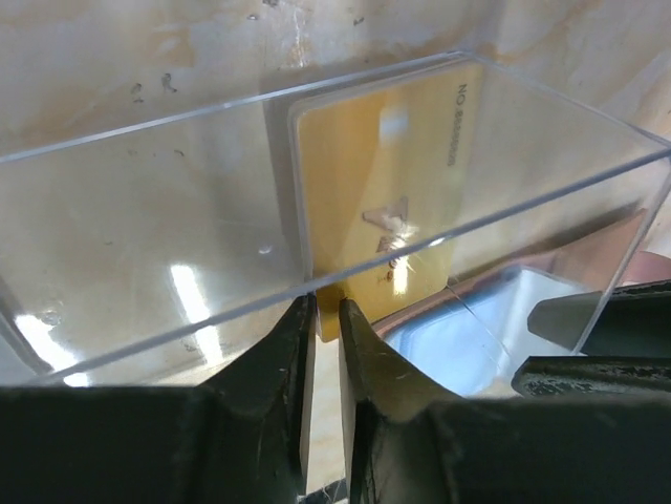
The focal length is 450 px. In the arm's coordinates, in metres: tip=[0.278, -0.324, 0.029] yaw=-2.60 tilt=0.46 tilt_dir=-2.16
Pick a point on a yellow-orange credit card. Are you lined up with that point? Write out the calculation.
Yellow-orange credit card: pixel (383, 133)
Spot straight below the gripper: (316, 298)
Offset right in the picture ≈ 0.024 m
Offset up in the picture ≈ 0.053 m
Picture right, in the arm's axes = (cos(yaw), sin(yaw)) = (cos(-2.60), sin(-2.60)) = (-0.857, -0.516)
Picture up, in the arm's axes = (-sin(yaw), cos(yaw)) = (0.516, -0.857)
Move = offset right × picture right + offset up × picture up = 0.024 × (-0.857, -0.516) + 0.053 × (0.516, -0.857) = (0.007, -0.058) m
Goal = tip + move = (0.278, -0.324) + (0.007, -0.058) = (0.285, -0.382) m
Distance to move = √(0.007² + (-0.058)²) = 0.058 m
Lined up (within 0.02 m)? 0.058 ≥ 0.02, so no
